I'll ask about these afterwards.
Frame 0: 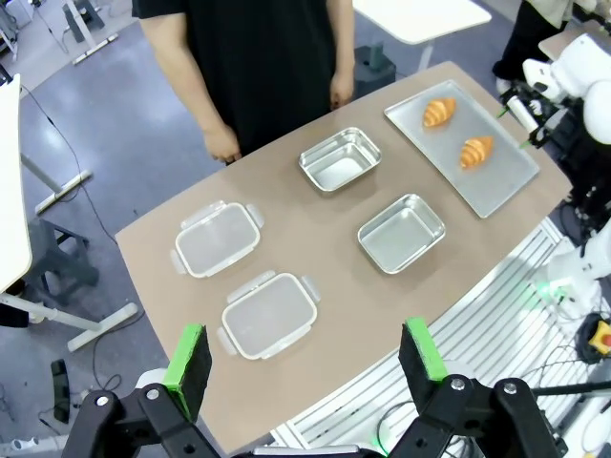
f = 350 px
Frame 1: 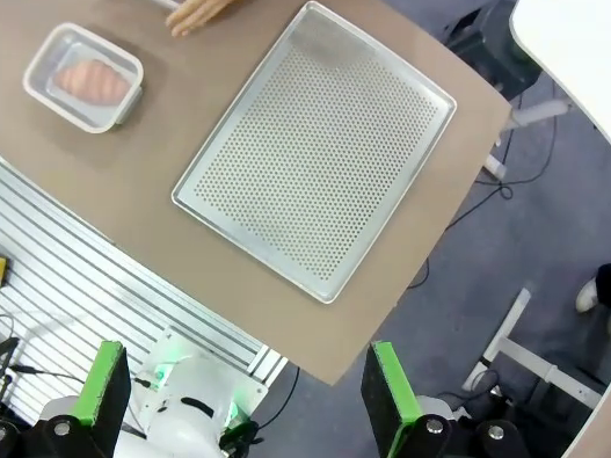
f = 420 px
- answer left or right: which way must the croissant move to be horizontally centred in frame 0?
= left
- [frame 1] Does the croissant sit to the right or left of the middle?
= left
